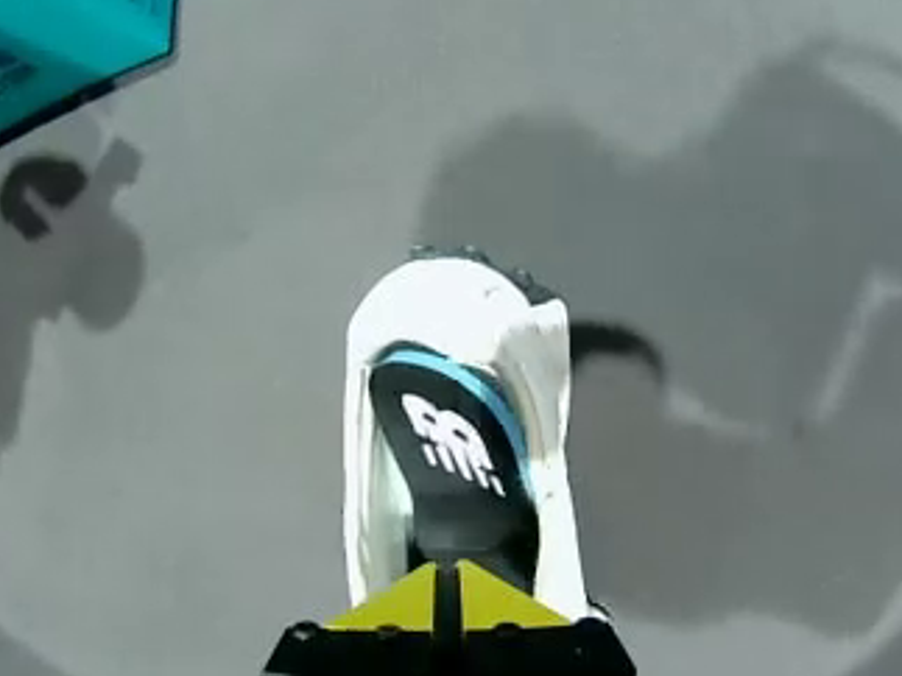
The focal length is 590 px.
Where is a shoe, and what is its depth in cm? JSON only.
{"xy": [456, 392], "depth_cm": 17.8}
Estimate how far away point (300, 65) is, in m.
0.305
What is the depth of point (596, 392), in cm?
28.3
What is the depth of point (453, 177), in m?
0.292
